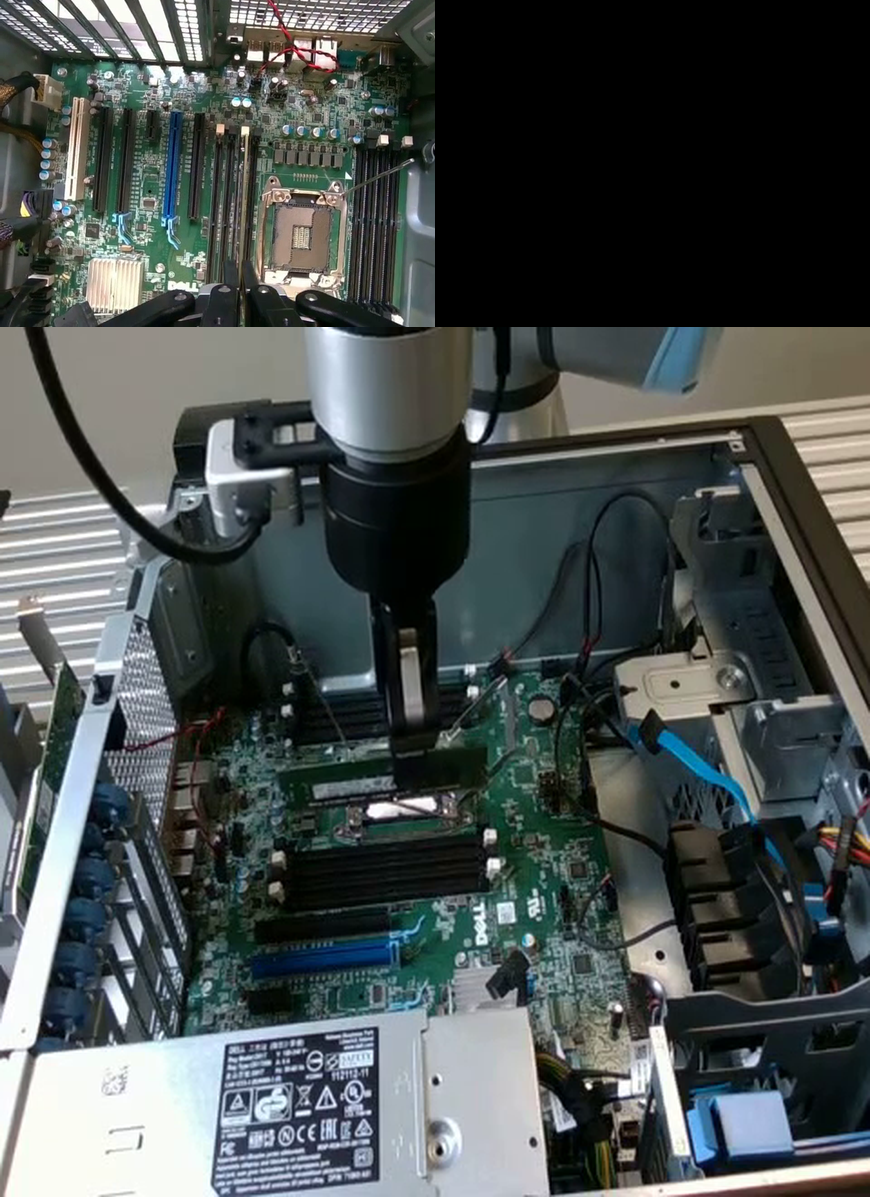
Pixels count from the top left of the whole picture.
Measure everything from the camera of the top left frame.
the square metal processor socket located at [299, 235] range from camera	23.4 cm
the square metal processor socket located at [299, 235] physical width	4.8 cm
